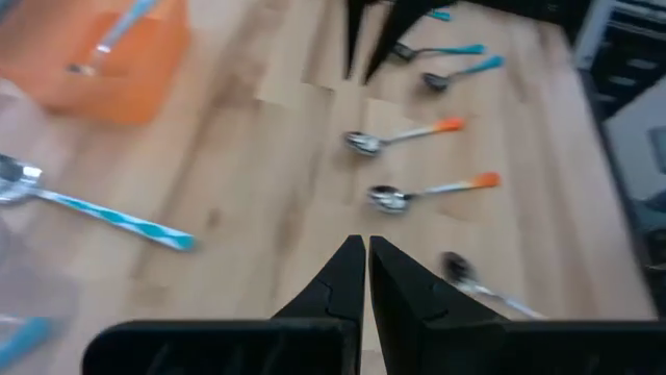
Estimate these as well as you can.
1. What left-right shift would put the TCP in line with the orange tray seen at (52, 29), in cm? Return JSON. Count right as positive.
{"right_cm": -31.0}
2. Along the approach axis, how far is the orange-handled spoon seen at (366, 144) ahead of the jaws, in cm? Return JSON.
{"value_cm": 26.2}
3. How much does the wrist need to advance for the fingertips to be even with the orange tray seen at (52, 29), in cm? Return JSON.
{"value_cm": 29.1}
